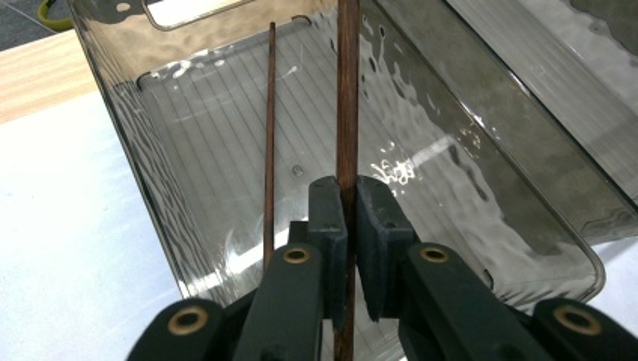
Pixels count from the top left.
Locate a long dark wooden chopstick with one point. 346,91
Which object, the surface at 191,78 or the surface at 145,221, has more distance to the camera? surface at 191,78
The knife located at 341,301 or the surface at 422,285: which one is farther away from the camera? Knife not found.
